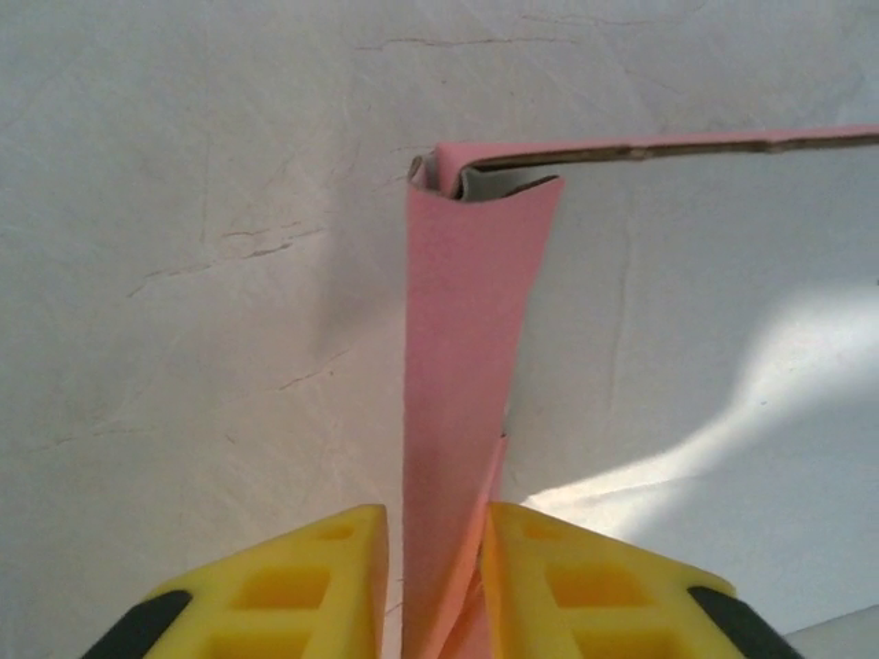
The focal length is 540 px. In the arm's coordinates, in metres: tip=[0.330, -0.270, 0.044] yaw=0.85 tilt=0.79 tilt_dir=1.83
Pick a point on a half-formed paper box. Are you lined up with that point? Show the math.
Half-formed paper box: at (681, 404)
Where the gripper would land if lowered vertically: (375, 514)
Offset right in the image ≈ 0.091 m
Offset up in the image ≈ 0.024 m
Image right, in the arm's axes = (cos(yaw), sin(yaw)) = (cos(0.85), sin(0.85)) = (0.660, 0.751)
Image up, in the arm's axes = (-sin(yaw), cos(yaw)) = (-0.751, 0.660)
Move = offset right × image right + offset up × image up = 0.091 × (0.660, 0.751) + 0.024 × (-0.751, 0.660) = (0.042, 0.084) m
Target = tip + move = (0.330, -0.270) + (0.042, 0.084) = (0.372, -0.186) m
Length of the move = √(0.042² + 0.084²) = 0.094 m
Lined up (within 0.02 m)? 0.094 ≥ 0.02, so no
